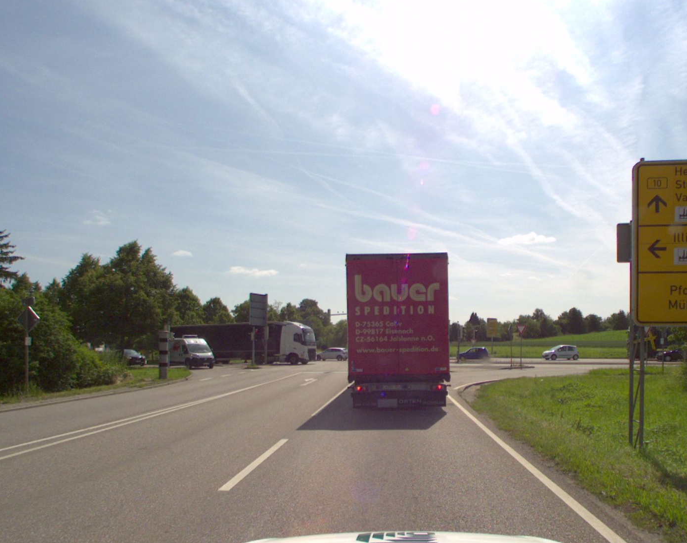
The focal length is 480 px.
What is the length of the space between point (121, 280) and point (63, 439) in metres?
31.1

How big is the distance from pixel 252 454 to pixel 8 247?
6812 centimetres

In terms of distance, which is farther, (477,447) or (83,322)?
(83,322)

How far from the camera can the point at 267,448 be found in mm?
7297

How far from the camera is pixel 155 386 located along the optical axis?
20681 mm

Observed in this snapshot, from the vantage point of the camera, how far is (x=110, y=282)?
37.1m

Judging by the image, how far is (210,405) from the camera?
13534mm

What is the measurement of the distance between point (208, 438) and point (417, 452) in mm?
3815

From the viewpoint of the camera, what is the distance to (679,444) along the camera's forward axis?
24.3ft

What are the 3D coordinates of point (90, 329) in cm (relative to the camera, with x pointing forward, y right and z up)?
(3637, -1802, -438)

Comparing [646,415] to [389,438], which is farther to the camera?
[646,415]

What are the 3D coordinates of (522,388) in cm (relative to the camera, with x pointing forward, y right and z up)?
(1950, 773, -492)

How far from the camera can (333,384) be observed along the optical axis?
20481 millimetres

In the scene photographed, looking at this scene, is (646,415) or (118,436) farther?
(646,415)

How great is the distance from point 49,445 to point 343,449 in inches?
195

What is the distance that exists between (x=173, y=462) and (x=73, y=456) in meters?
1.81

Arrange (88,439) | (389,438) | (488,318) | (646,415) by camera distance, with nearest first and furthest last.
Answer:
(389,438) < (88,439) < (646,415) < (488,318)

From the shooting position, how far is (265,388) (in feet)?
62.1

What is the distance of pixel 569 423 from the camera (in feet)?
32.6

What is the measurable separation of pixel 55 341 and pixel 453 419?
19684 mm

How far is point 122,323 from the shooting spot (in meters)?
37.7

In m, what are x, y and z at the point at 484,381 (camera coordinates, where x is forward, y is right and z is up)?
(20.80, 6.43, -4.94)

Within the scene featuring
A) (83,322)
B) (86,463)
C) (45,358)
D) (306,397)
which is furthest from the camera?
(83,322)
